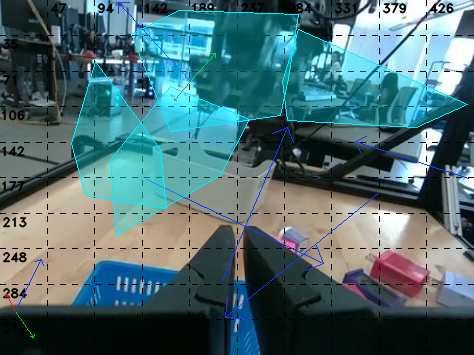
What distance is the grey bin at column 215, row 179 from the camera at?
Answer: 50.0 cm, roughly.
